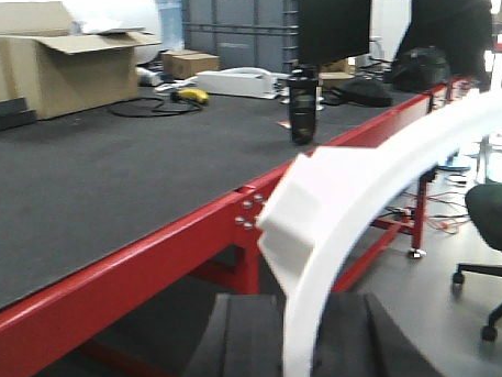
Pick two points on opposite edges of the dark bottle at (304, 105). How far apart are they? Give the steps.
Real size ≈ 7.7 cm
Edges: (288, 105), (318, 105)
Size in pixels = 318 - 288 = 30 px
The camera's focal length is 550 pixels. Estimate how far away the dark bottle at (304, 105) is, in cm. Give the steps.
Depth = focal length · real size / size in pixels = 550 · 7.7 / 30 = 141.2 cm
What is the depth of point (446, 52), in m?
2.509
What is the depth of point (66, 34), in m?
1.881
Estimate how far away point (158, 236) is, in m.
0.937
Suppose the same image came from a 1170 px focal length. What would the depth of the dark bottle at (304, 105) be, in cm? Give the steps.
Depth = focal length · real size / size in pixels = 1170 · 7.7 / 30 = 300.3 cm
